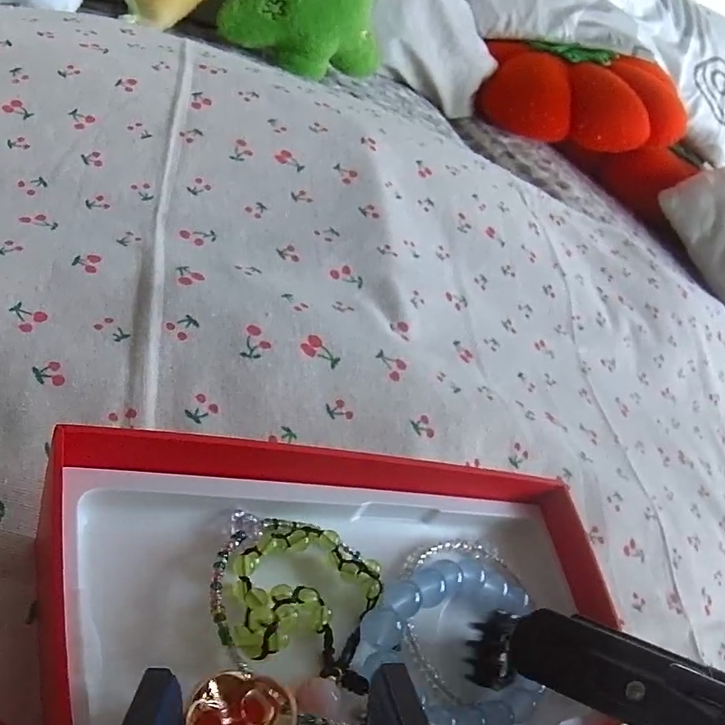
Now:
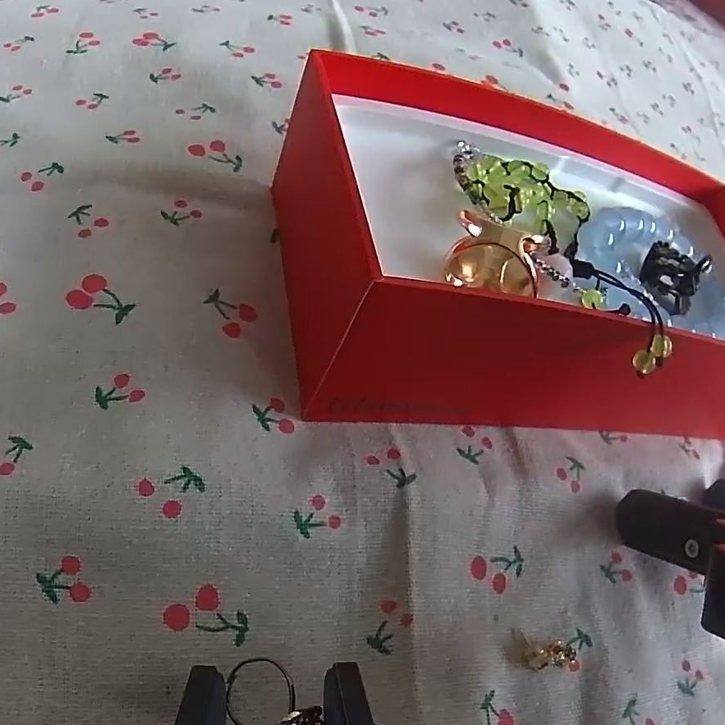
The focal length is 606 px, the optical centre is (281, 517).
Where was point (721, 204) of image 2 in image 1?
[554, 503]
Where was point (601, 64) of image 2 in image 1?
[452, 280]
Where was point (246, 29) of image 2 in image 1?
[47, 280]
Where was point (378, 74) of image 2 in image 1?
[138, 446]
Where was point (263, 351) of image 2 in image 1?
out of view
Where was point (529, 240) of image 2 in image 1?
[288, 690]
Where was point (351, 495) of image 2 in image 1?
out of view
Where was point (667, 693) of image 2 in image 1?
out of view
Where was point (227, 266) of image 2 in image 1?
out of view
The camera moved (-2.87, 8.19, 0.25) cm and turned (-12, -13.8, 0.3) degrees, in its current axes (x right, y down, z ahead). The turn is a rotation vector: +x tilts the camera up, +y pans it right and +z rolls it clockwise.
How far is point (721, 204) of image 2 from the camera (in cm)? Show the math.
Same point in image 1: (554, 503)
Lens distortion: too large to triangulate
Depth by eye ≈ 17.3 cm
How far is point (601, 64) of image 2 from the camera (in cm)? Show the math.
Same point in image 1: (452, 280)
Lens distortion: too large to triangulate
Depth by eye ≈ 26.7 cm
